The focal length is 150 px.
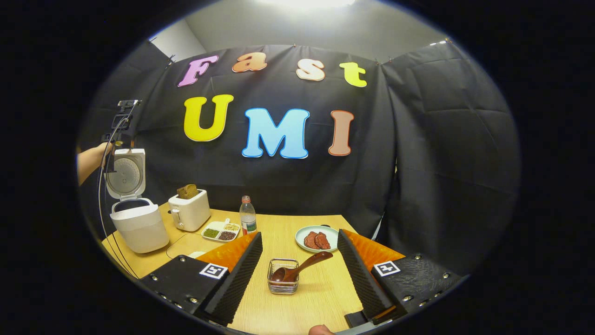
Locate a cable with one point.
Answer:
(100,211)

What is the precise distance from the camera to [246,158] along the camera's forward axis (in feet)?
2.485

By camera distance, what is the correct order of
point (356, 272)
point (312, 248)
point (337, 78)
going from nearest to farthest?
point (356, 272) → point (312, 248) → point (337, 78)

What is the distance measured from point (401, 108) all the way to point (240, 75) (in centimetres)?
101.1

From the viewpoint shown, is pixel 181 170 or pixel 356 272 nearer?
pixel 356 272

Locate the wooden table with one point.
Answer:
[297, 307]

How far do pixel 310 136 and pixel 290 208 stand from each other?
46.8cm

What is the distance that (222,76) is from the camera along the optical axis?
0.650m

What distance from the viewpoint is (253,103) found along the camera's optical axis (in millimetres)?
716

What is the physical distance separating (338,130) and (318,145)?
152mm

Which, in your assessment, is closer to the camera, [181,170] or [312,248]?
[312,248]

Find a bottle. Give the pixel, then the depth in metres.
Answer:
[247, 216], 0.491 metres

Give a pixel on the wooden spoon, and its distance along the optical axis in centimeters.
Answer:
(304, 266), 26.1 centimeters

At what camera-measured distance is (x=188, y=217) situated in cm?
47.1

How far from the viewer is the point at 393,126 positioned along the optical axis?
756 mm

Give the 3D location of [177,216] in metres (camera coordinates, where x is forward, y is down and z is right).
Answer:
(0.446, 0.222, -0.510)

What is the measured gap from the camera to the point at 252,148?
2.475ft

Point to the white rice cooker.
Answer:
[140, 228]

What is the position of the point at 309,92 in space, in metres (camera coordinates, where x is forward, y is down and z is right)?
(0.748, -0.498, 0.062)

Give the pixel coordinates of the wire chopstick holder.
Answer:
[284, 289]

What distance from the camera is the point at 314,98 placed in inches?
29.77

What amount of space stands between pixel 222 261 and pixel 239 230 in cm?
59.5

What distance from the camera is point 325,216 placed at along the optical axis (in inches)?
31.21
